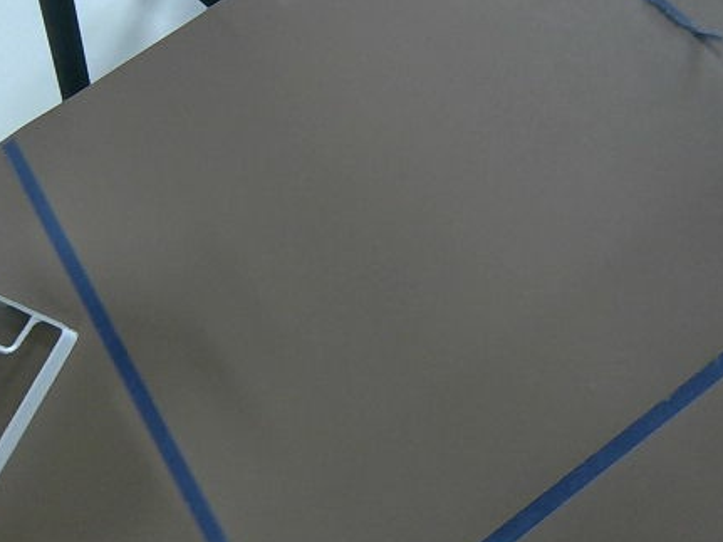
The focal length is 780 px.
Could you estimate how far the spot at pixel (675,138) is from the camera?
Estimated at 458 mm.
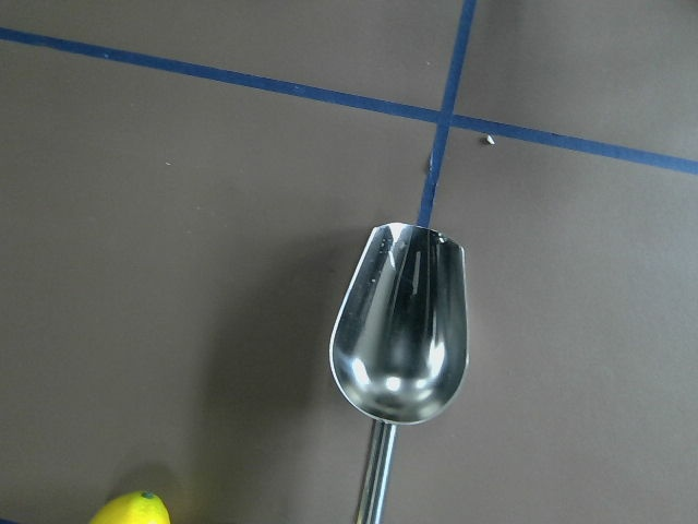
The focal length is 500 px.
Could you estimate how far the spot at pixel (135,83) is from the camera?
Estimated at 427 mm.
